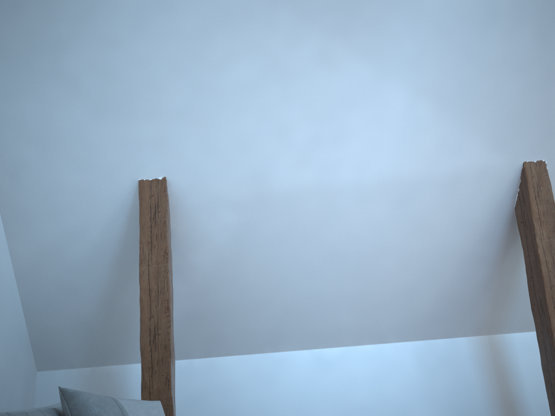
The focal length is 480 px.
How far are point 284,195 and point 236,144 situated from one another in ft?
1.33

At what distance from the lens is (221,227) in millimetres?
2774

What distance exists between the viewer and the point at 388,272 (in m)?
3.00

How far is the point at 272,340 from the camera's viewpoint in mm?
3085

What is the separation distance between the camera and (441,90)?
8.64ft

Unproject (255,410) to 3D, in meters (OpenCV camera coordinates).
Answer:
(-0.14, 1.26, 2.99)

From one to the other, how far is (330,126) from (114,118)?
1145 millimetres

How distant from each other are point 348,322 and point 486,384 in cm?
100

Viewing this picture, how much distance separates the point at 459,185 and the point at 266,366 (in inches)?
64.7

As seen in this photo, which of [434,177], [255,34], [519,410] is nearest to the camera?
[255,34]

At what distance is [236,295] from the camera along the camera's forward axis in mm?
2941

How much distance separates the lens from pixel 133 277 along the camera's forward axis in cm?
282

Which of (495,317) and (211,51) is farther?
(495,317)

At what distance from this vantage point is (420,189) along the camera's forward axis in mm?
2826

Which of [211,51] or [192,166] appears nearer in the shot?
[211,51]

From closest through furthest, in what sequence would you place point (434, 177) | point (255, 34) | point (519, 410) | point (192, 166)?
point (255, 34) < point (192, 166) < point (434, 177) < point (519, 410)

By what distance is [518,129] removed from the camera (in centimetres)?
276

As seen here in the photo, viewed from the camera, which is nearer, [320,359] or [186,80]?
[186,80]

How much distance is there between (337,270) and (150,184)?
48.1 inches

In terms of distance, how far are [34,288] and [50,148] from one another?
848 mm

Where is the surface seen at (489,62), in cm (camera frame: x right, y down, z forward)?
(115, -79, 261)

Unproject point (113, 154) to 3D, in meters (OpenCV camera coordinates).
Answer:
(-0.88, -0.28, 2.56)

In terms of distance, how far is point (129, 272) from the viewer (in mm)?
2812
